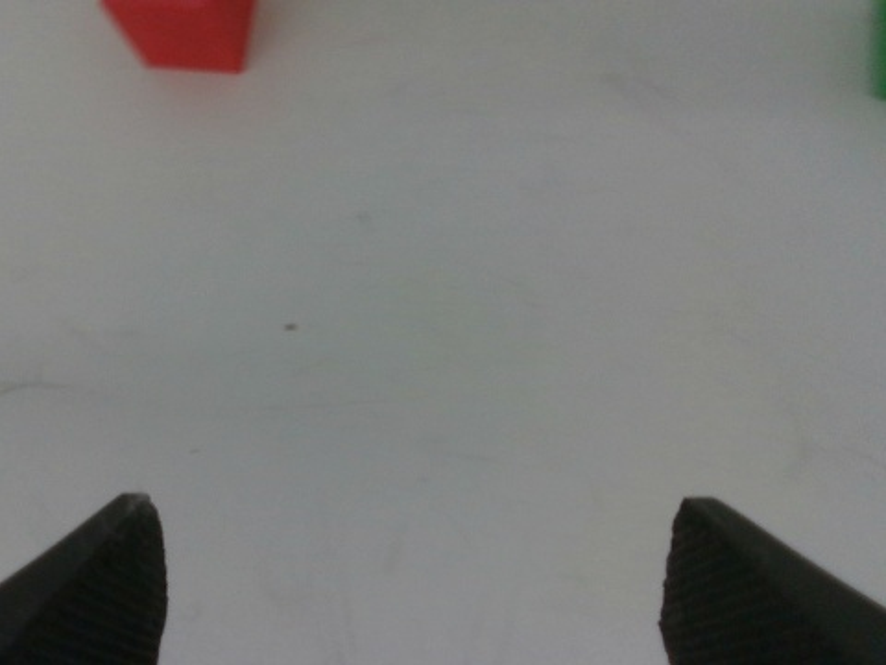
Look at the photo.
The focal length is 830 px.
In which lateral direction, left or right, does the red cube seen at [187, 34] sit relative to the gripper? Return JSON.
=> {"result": "left"}
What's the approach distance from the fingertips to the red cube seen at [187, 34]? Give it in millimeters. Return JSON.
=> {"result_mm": 303}
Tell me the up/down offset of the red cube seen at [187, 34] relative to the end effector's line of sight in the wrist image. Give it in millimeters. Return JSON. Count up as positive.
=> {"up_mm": 70}
